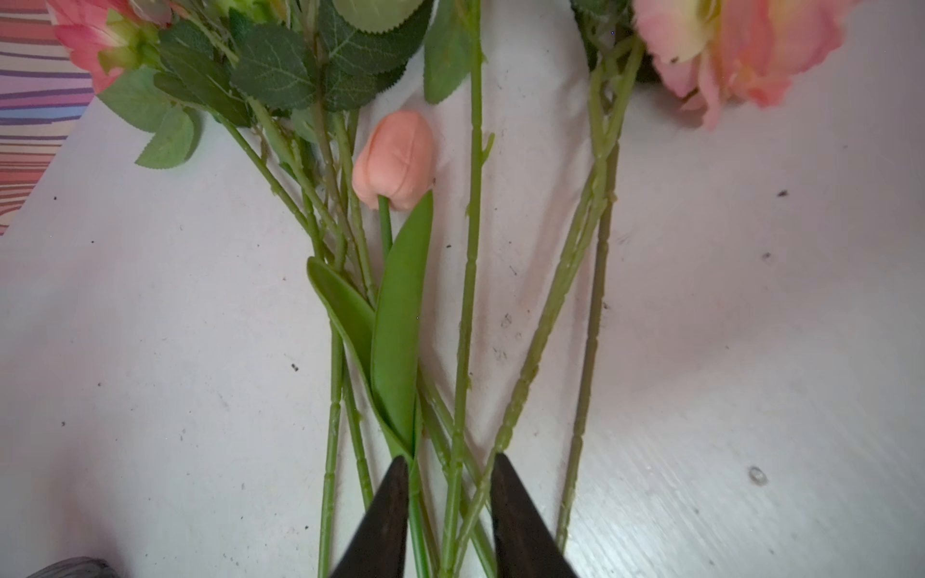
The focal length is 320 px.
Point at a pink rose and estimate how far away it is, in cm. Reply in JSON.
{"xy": [727, 49], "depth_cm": 9.5}
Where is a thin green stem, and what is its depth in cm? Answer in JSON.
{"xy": [477, 155], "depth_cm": 15.1}
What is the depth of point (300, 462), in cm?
18.4
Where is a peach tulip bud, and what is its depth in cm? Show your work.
Pixel: (393, 169)
Edges: (358, 157), (432, 162)
Span in the image = sqrt((432 - 358)**2 + (162 - 157)**2) = 74 px
Real span ~ 3.3 cm
Distance from the camera = focal length * real span / span in the image = 320 * 3.3 / 74 = 14.3 cm
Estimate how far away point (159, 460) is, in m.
0.228
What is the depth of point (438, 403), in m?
0.152
